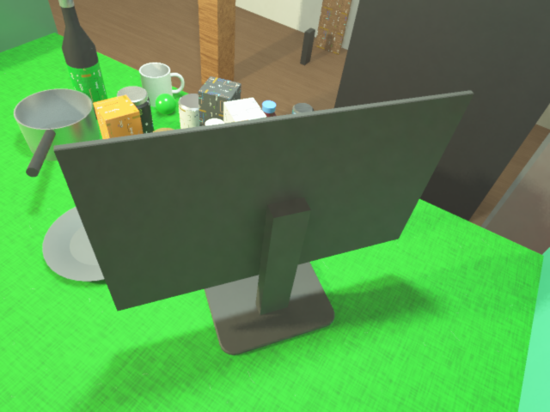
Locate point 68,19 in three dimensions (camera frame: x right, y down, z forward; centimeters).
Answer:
(-47.1, -42.6, 91.0)

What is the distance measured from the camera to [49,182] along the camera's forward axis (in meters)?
0.913

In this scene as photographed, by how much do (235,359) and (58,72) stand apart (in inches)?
41.36

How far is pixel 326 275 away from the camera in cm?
81.1

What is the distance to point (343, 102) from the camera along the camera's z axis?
82.78 inches

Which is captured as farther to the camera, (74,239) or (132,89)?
(132,89)

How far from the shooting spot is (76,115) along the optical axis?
1057mm

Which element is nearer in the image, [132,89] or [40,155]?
[40,155]

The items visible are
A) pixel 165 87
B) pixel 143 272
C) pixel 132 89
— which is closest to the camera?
pixel 143 272

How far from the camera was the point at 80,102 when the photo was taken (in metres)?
1.024

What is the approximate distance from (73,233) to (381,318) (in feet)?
2.094

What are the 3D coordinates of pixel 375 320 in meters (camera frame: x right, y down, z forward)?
(0.191, 0.216, 0.753)

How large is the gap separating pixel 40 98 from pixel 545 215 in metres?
1.669

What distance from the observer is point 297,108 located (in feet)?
3.200

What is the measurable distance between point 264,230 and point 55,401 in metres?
0.413

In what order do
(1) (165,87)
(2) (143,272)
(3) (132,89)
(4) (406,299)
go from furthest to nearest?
(1) (165,87), (3) (132,89), (4) (406,299), (2) (143,272)

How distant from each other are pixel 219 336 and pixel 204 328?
35 millimetres

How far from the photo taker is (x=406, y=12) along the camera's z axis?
5.515ft

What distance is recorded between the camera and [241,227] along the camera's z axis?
565 mm

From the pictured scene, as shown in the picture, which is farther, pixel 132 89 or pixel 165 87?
pixel 165 87

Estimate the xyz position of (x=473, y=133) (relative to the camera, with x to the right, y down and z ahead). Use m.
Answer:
(0.913, -0.333, 1.833)

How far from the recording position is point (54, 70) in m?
1.229

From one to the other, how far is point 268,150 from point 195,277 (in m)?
0.252
